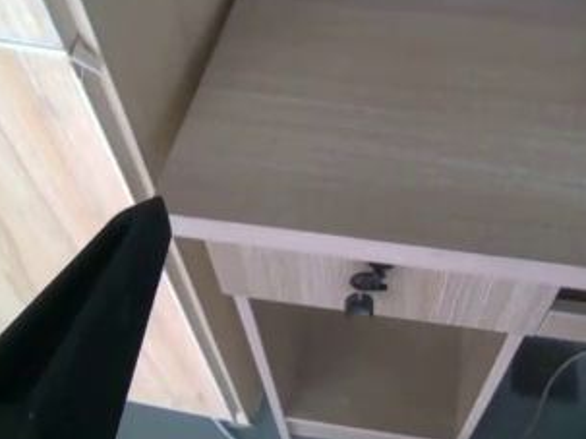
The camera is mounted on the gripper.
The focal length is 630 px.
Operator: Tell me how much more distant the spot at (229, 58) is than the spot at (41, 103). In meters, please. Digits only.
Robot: 0.105
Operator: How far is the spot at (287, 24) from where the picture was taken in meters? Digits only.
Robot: 0.596
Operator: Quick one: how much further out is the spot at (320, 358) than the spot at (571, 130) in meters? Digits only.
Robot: 0.512
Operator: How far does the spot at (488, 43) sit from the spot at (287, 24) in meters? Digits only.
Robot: 0.183
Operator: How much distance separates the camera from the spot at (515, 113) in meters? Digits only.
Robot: 0.519
